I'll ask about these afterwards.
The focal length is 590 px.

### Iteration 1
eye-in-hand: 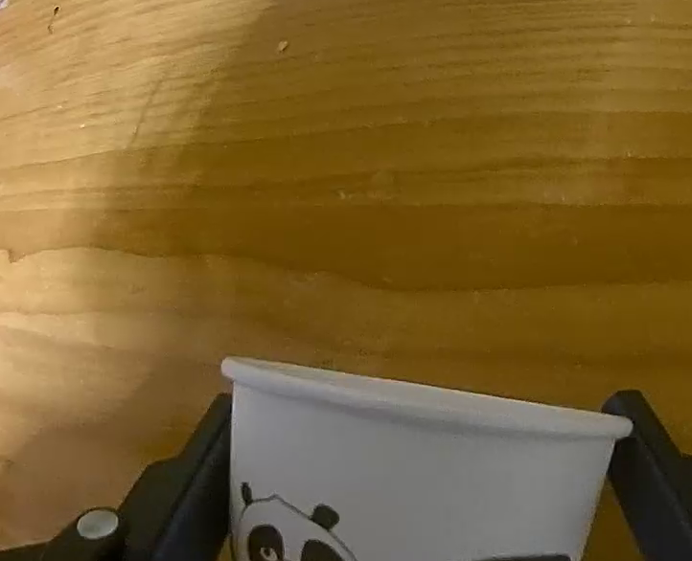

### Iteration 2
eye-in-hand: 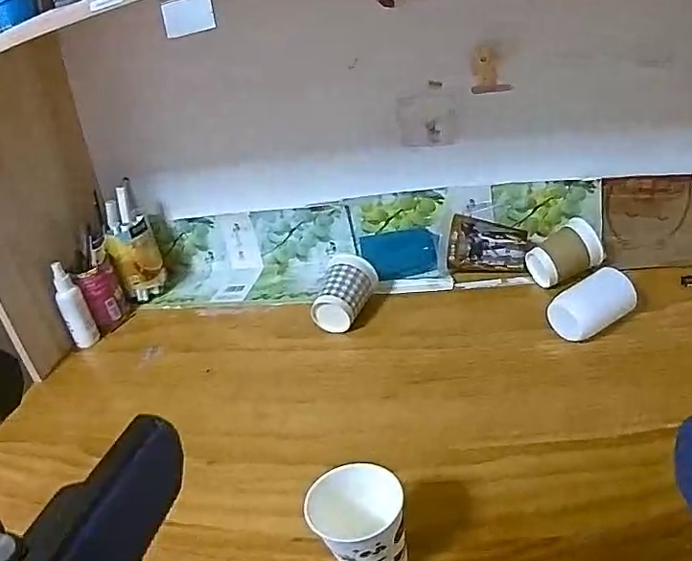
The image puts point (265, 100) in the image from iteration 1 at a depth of 20 centimetres.
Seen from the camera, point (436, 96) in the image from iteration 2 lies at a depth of 75 centimetres.
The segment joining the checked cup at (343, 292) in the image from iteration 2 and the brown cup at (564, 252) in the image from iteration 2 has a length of 28 centimetres.
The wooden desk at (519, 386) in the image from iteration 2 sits 59 centimetres from the camera.
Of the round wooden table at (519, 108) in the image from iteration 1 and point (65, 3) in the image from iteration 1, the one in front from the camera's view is the round wooden table at (519, 108) in the image from iteration 1.
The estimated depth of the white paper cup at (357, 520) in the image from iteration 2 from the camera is 42 centimetres.
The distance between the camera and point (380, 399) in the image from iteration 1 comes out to 7 centimetres.
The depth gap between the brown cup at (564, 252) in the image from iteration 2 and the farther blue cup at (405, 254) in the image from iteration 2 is 11 centimetres.
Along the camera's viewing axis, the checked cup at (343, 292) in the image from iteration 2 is 73 centimetres out.
